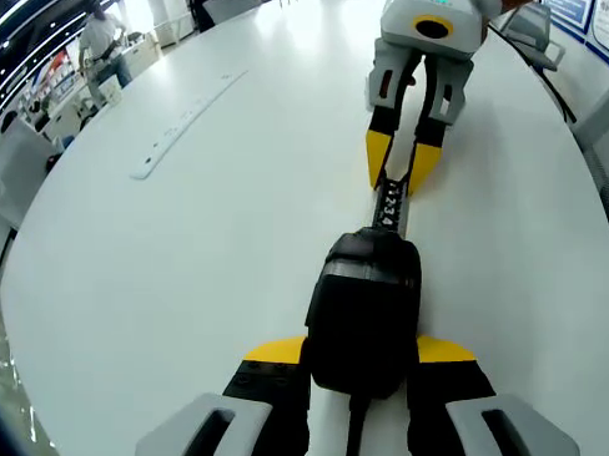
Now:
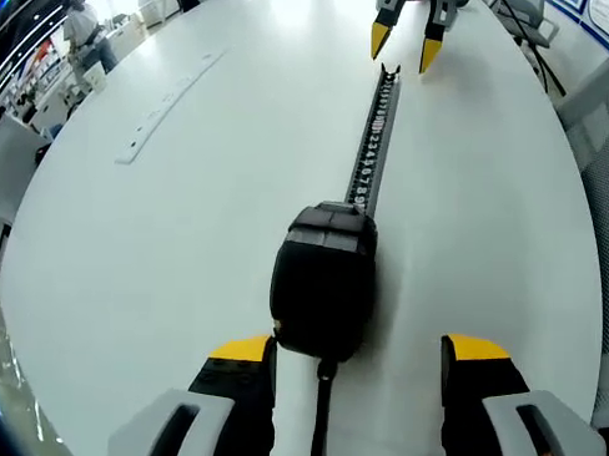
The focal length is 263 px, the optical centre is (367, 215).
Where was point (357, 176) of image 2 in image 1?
[384, 204]
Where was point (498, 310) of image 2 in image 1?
[528, 338]
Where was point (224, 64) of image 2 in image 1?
[240, 86]
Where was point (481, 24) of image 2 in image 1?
[493, 49]
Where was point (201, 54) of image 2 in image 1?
[217, 75]
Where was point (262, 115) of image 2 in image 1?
[282, 139]
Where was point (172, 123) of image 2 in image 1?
[188, 143]
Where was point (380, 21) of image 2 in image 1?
moved
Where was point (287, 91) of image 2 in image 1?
[307, 116]
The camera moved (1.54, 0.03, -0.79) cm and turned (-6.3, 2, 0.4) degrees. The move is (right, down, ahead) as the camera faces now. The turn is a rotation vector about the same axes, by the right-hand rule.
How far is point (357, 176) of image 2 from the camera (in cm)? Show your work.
Same point in image 1: (384, 204)
Lens distortion: small
Corrected for the turn = (384, 204) rotated by (6.3, -2, -0.4) degrees = (375, 175)
Parallax in x = 375 - 357 = 18 px
Pixels from centre = 375 - 367 = 8 px
Depth = (focal length × move right - pixels from centre × move ahead) / parallax = (263 × 1.54 - 8 × (-0.79)) / 18 = (405.02 - (-6.32)) / 18 = 411.34 / 18 = 22.9 cm
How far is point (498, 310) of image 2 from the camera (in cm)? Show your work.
Same point in image 1: (528, 338)
Lens distortion: too large to triangulate
Depth by eye ≈ 18.4 cm
